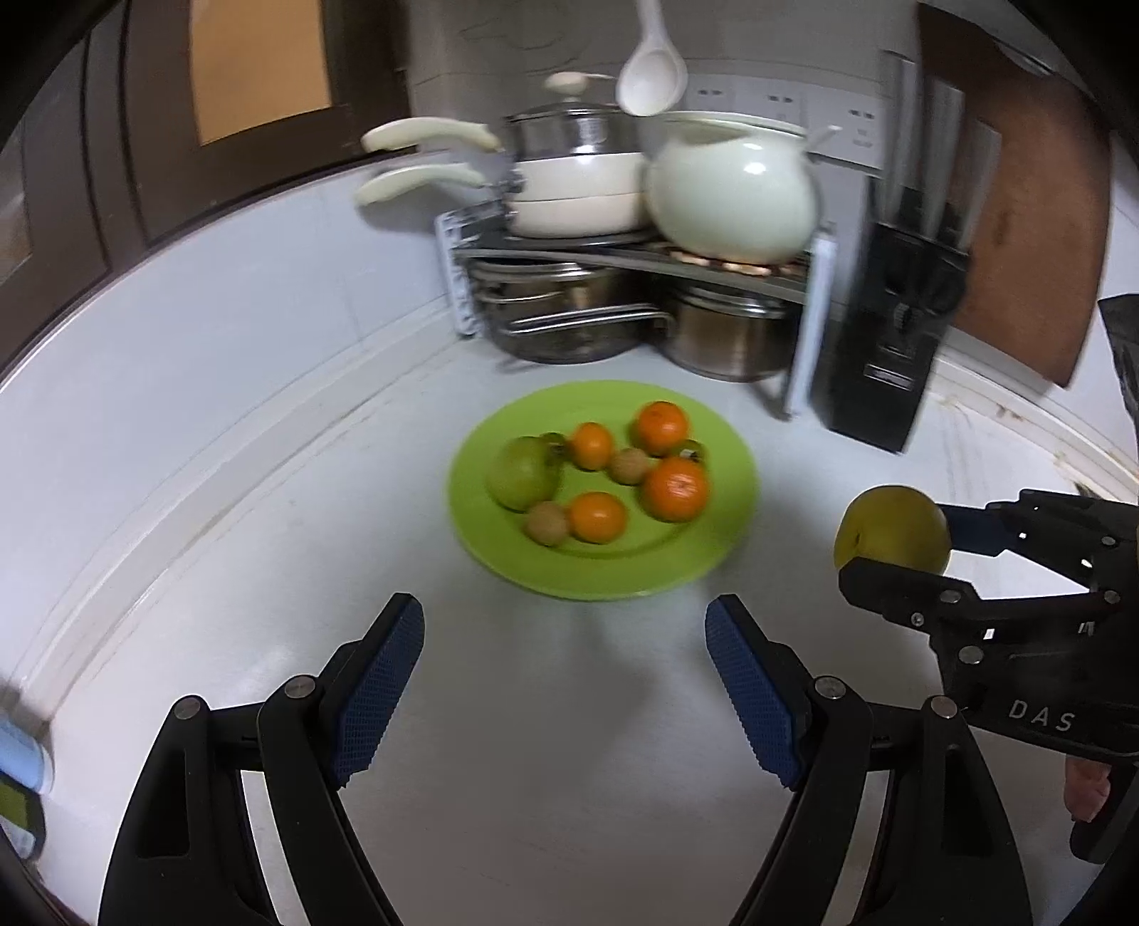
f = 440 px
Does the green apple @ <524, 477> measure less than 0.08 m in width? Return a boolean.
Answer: True
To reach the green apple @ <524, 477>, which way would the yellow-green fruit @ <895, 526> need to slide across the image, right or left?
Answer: Left.
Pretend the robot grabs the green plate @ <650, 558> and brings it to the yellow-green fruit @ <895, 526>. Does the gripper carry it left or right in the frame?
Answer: Right.
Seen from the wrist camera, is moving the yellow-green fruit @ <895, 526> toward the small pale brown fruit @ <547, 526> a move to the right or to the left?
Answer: Left.
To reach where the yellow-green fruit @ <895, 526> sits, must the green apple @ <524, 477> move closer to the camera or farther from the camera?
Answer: Closer.
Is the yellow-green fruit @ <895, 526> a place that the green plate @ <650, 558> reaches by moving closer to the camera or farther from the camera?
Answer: Closer.
